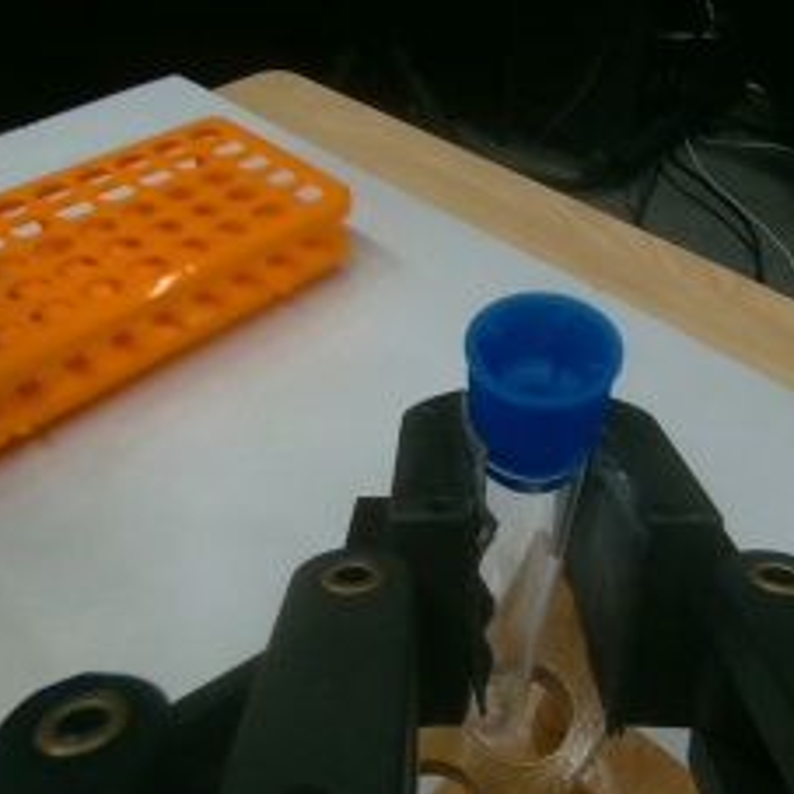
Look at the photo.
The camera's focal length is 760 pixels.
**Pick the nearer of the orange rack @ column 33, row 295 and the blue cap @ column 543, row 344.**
The blue cap is nearer.

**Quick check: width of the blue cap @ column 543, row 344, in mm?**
About 12 millimeters, judging by the image.

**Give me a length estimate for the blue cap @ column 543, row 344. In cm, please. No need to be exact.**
2 centimeters or so.

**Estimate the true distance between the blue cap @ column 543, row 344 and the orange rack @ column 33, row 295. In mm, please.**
It's about 322 millimeters.

